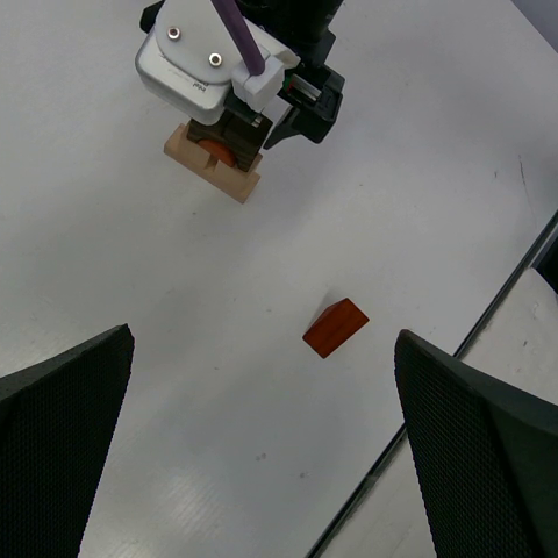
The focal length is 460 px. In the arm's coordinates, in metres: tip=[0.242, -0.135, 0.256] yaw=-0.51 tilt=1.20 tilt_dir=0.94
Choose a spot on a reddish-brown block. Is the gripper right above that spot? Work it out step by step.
Reddish-brown block: pixel (343, 319)
Spot straight below the gripper: (181, 387)
Error right in the image ≈ 0.135 m
Error up in the image ≈ 0.063 m
Image right, in the arm's axes = (cos(yaw), sin(yaw)) = (cos(-0.51), sin(-0.51)) = (0.873, -0.488)
Image up, in the arm's axes = (-sin(yaw), cos(yaw)) = (0.488, 0.873)
Move = error right × image right + error up × image up = 0.135 × (0.873, -0.488) + 0.063 × (0.488, 0.873) = (0.149, -0.011) m
New position = tip + move = (0.242, -0.135) + (0.149, -0.011) = (0.391, -0.146) m
Length of the move = √(0.149² + (-0.011)²) = 0.149 m
Lined up (within 0.02 m)? 0.149 ≥ 0.02, so no
